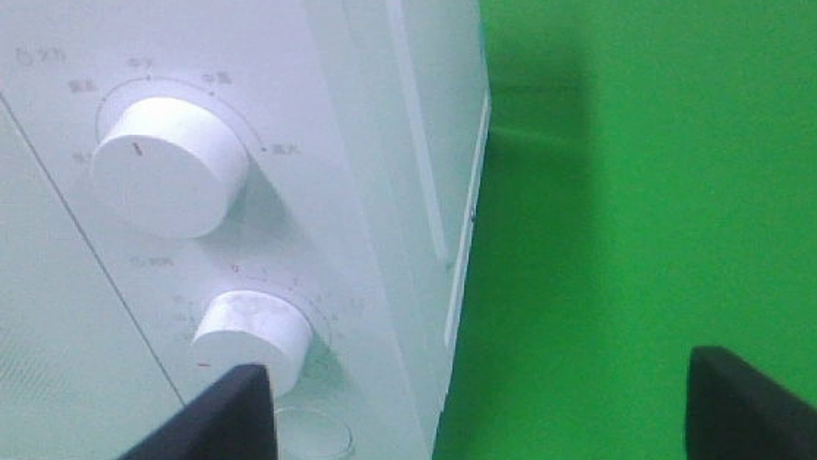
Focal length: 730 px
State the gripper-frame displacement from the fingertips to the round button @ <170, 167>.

left: 76 mm, up: 15 mm and forward: 84 mm

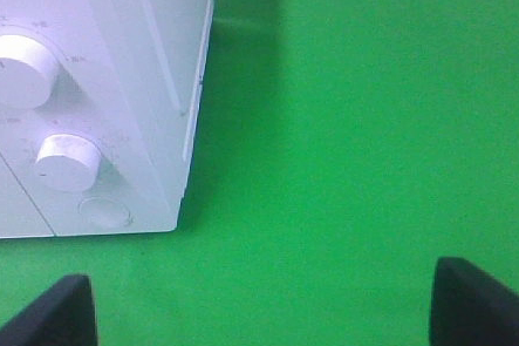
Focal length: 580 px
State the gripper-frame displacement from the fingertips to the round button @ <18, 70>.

left: 111 mm, up: 7 mm and forward: 187 mm

